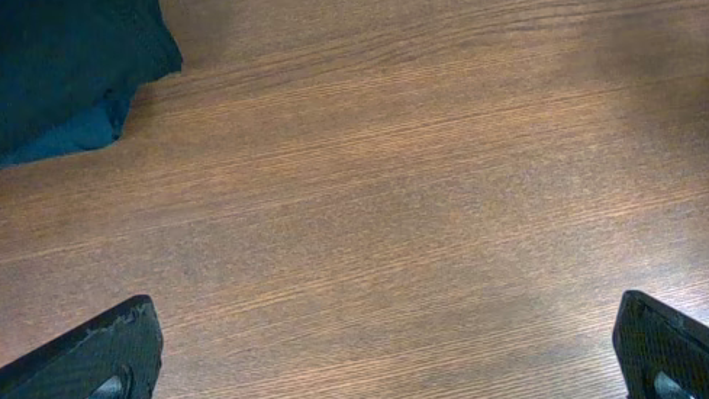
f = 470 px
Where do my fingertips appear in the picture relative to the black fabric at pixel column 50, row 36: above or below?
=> In the picture, the fingertips are below the black fabric at pixel column 50, row 36.
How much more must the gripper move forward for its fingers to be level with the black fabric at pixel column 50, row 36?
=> It's 24.9 cm.
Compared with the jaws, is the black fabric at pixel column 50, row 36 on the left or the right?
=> For the black fabric at pixel column 50, row 36, it's left.
